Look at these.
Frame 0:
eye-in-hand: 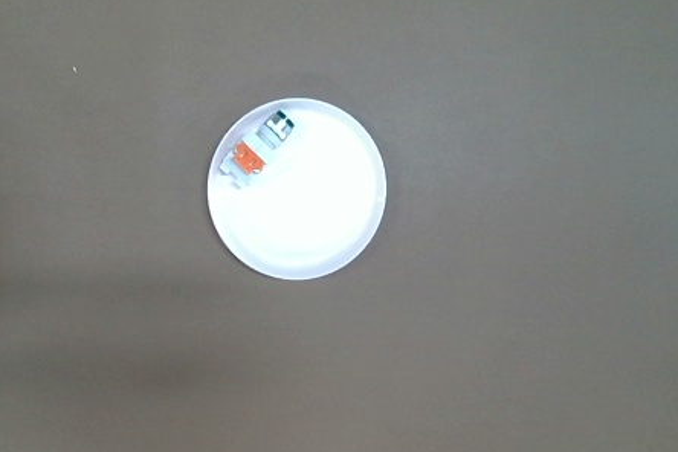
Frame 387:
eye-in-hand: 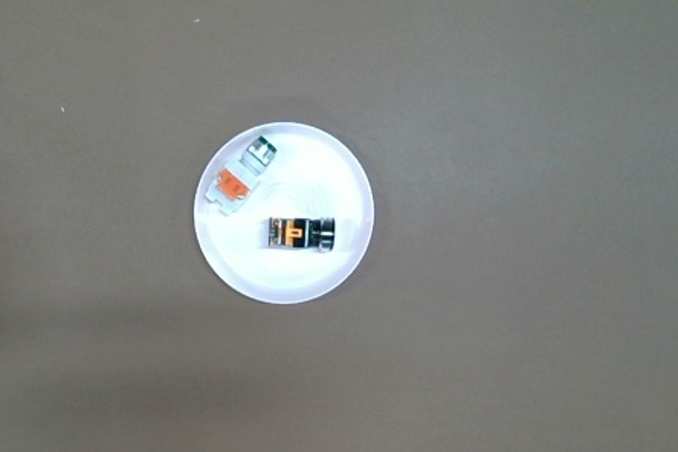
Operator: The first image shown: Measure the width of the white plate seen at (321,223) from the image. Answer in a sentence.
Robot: It's about 184 millimeters across.
